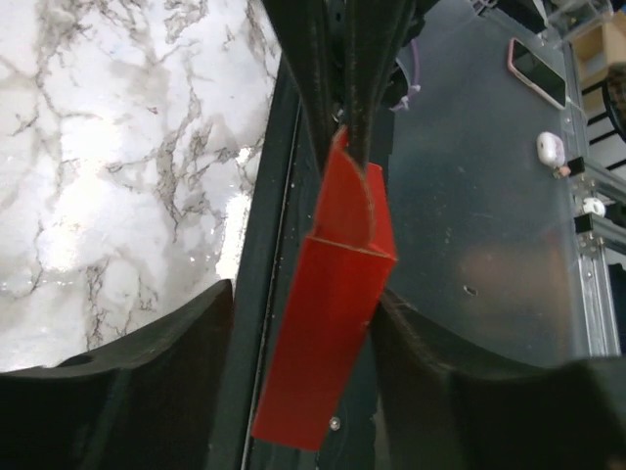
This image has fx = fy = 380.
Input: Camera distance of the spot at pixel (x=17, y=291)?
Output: It's 27.2 centimeters away.
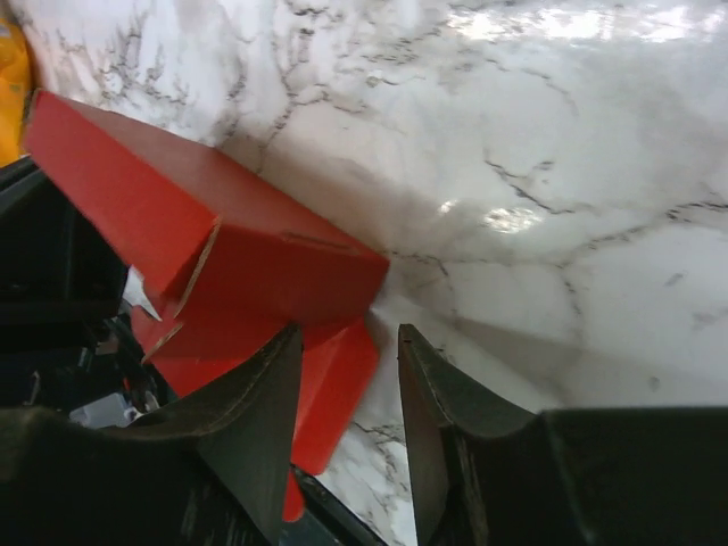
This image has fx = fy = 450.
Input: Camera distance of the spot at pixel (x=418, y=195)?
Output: It's 15.2 centimeters away.
